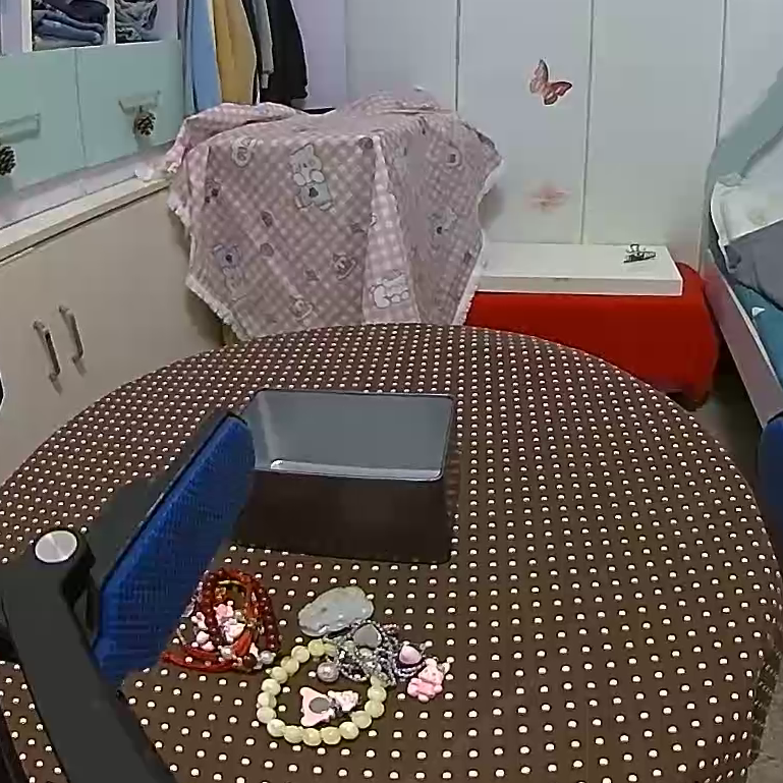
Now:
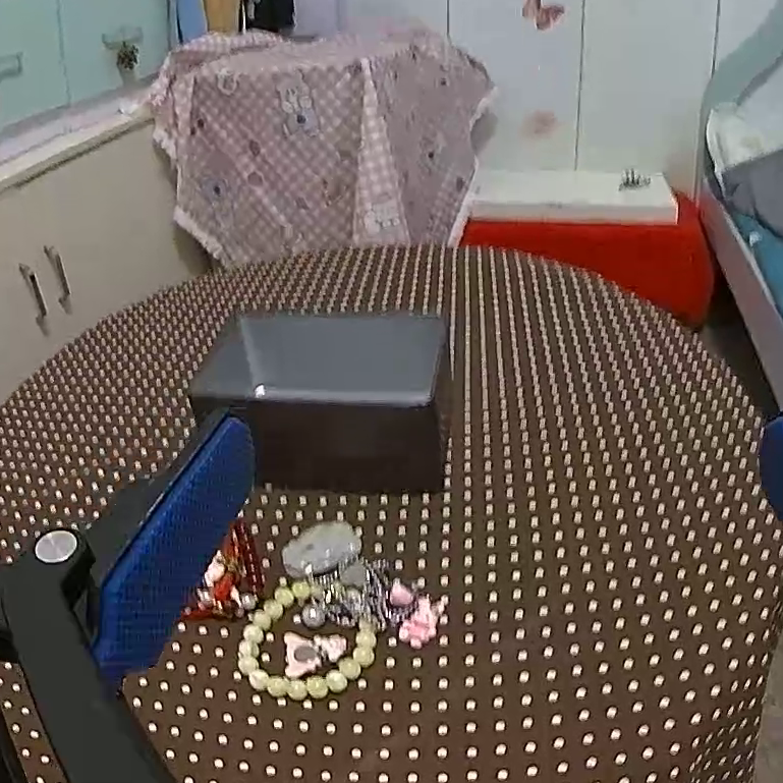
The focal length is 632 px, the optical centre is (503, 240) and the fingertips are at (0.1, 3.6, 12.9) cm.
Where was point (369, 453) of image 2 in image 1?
[379, 525]
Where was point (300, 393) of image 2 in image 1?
[315, 467]
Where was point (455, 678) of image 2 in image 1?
[460, 730]
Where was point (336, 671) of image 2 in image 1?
[348, 721]
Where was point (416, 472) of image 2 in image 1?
[425, 544]
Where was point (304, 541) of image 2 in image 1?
[319, 604]
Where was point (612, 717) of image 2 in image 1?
[604, 765]
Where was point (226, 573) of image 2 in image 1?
[246, 631]
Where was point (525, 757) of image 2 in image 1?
out of view
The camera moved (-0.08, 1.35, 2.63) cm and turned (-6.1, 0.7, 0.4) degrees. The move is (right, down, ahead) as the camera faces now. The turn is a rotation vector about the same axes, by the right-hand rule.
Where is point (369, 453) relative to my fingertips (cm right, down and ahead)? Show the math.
Match in image 1: (379, 525)
Lens distortion: too large to triangulate
Depth by eye ≈ 31.7 cm
Right of the camera ≈ -7.1 cm
Down from the camera ≈ 11.3 cm
From the fingertips = (right, down, depth) − fingertips = (-7.1, 11.3, 31.7) − (0.1, 3.6, 12.9) = (-7.2, 7.7, 18.8) cm
Would the fingertips close on that exact spot? no
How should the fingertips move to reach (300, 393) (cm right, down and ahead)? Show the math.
Match in image 1: (315, 467)
Lens distortion: too large to triangulate
Depth by eye ≈ 30.8 cm
Right of the camera ≈ -10.5 cm
Down from the camera ≈ 7.9 cm
From the fingertips = (right, down, depth) − fingertips = (-10.5, 7.9, 30.8) − (0.1, 3.6, 12.9) = (-10.6, 4.3, 17.9) cm
Would the fingertips close on that exact spot? no
